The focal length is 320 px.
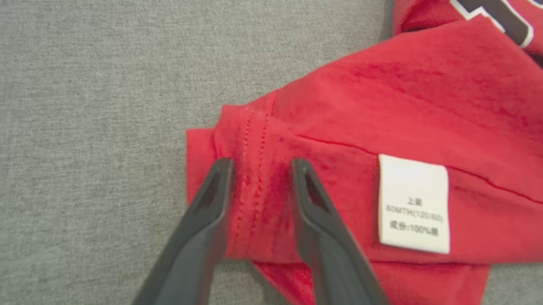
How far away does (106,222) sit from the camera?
0.111 m

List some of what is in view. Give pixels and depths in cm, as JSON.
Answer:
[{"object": "garment", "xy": [487, 123], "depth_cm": 14.3}]

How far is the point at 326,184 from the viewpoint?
0.370 ft

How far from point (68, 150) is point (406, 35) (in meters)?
0.148

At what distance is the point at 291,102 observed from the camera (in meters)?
0.126

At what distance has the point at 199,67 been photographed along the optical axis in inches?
6.09

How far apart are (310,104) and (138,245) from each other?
82 mm

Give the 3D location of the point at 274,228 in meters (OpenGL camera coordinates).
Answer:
(0.001, -0.025, -0.107)

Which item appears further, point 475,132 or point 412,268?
point 475,132

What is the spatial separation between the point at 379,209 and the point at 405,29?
107 mm

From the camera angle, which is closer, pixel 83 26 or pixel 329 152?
pixel 329 152

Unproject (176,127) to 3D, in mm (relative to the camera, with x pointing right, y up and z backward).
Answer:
(-41, 11, -136)

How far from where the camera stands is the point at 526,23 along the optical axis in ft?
0.495

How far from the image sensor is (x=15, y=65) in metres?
0.130

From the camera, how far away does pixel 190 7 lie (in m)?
0.174

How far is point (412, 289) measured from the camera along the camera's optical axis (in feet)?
0.367

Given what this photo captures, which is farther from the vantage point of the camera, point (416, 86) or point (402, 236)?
point (416, 86)

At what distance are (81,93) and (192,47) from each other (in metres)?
0.057
